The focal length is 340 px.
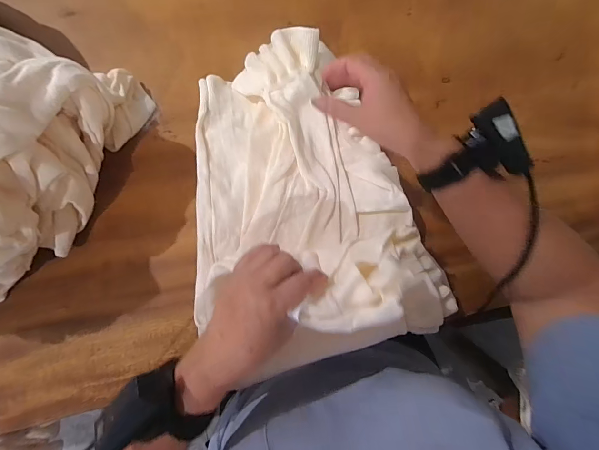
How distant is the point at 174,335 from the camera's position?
1.289ft

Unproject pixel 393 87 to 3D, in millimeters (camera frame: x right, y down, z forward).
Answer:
(89, -130, 319)

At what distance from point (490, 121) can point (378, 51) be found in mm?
249

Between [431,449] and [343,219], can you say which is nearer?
[431,449]

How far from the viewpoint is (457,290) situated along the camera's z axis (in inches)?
16.56

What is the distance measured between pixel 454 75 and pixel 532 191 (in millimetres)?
250

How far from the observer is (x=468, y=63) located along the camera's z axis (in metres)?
0.478

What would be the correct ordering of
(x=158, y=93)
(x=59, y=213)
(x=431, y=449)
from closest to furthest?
(x=431, y=449) < (x=59, y=213) < (x=158, y=93)

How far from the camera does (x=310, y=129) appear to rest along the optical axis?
43.2cm

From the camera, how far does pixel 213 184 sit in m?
0.423

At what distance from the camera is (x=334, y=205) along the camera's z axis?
42.5cm

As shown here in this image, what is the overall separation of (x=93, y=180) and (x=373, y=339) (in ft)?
1.231

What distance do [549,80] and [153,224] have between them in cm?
57.2

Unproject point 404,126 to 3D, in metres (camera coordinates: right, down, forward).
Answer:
(0.100, -0.095, 0.321)

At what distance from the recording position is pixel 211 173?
0.426 metres

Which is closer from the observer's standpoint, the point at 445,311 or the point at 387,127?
the point at 387,127

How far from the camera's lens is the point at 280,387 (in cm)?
40.2

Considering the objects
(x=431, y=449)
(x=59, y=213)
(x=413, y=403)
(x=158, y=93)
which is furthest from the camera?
(x=158, y=93)

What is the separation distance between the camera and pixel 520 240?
1.032 feet

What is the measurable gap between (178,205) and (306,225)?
0.551 feet

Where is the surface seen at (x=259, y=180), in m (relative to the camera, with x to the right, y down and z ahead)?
(-0.050, -0.056, 0.425)

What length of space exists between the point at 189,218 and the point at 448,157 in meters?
0.307

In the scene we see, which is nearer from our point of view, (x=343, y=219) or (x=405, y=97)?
(x=405, y=97)
